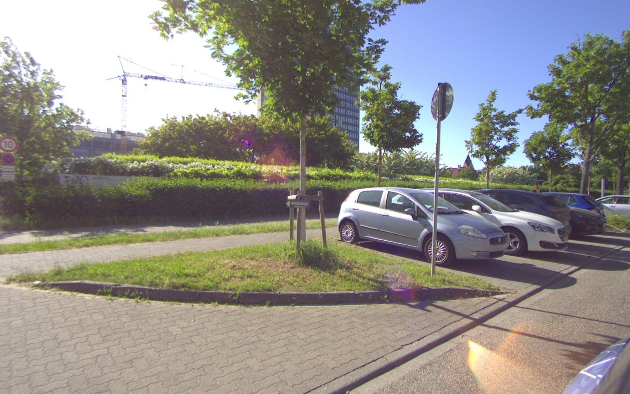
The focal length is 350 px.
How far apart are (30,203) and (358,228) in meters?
9.40

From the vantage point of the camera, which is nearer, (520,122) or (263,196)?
(263,196)

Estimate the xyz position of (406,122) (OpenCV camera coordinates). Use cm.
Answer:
(329, -259, 1276)

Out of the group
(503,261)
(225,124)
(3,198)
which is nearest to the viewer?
(503,261)

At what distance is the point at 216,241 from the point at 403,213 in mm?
4289

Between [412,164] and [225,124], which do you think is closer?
[225,124]

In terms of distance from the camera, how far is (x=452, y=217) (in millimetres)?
7116

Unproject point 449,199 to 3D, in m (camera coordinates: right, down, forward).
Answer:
(3.16, 0.05, 8.38)

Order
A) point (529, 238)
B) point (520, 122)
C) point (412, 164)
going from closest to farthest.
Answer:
point (529, 238)
point (520, 122)
point (412, 164)

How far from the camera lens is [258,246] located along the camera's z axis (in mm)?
7396

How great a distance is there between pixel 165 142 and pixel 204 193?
2033 cm

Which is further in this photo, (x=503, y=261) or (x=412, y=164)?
(x=412, y=164)

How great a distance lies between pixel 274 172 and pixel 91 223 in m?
11.4

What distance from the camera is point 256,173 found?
1933cm

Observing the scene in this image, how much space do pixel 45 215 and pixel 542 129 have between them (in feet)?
99.4

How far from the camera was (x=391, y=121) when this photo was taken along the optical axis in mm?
13031

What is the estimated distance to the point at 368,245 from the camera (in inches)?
348

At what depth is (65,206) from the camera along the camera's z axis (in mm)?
10231

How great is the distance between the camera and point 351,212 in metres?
8.99

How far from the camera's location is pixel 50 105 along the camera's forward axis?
57.6 feet

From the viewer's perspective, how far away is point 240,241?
27.1ft

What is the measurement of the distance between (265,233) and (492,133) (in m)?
15.5

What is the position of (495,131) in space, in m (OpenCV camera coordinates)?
(9.86, -3.46, 19.50)
